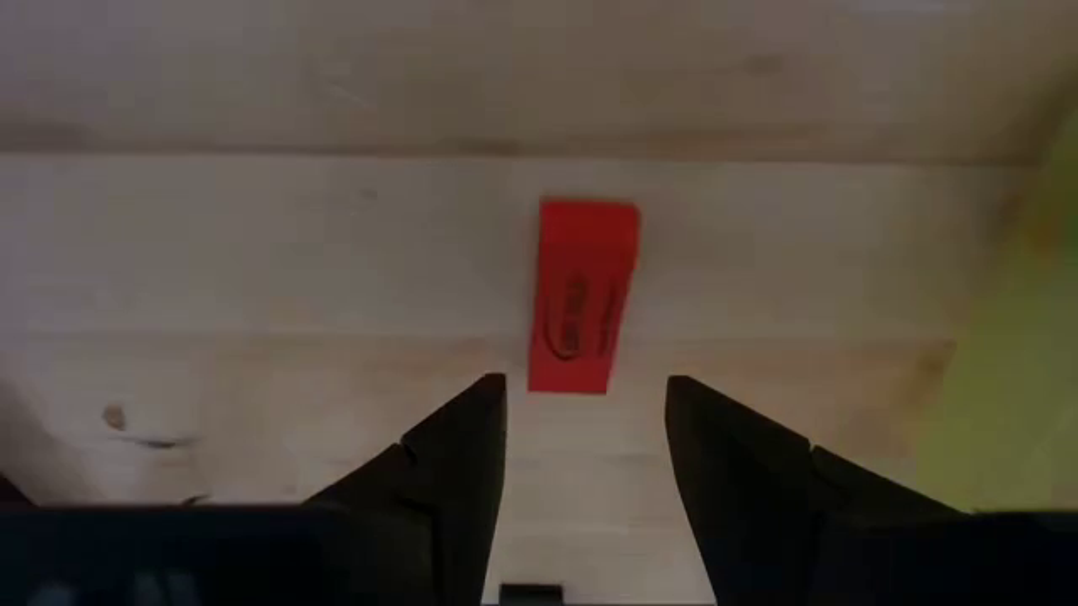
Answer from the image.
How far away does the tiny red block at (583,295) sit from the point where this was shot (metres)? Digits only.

0.119

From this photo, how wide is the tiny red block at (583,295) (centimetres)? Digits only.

2.0

